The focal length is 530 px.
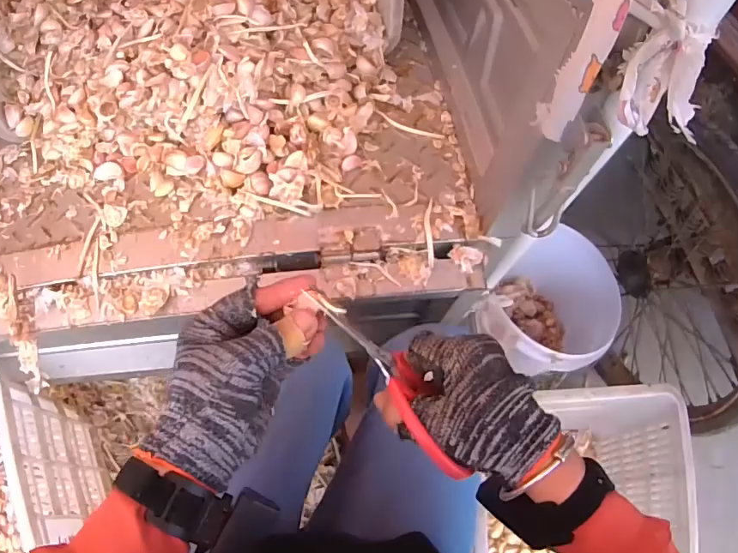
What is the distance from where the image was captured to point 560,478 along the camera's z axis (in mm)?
304

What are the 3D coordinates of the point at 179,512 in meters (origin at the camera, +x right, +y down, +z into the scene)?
(-0.108, 0.136, 0.267)

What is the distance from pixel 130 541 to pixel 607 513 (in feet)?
0.973

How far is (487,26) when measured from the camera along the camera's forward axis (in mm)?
532

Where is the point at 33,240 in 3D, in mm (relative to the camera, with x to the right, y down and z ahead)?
(-377, -54, 515)

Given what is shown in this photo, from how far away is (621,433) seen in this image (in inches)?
35.16

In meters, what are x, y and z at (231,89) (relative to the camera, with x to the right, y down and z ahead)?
(-0.141, -0.206, 0.532)

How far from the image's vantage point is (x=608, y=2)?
258 mm

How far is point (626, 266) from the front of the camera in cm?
81.6

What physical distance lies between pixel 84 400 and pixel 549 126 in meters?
0.901

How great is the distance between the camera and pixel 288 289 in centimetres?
34.5

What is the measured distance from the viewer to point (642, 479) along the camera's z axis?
0.802 m

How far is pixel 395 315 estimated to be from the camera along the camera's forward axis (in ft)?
2.342

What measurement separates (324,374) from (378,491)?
120mm

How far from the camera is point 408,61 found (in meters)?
0.669
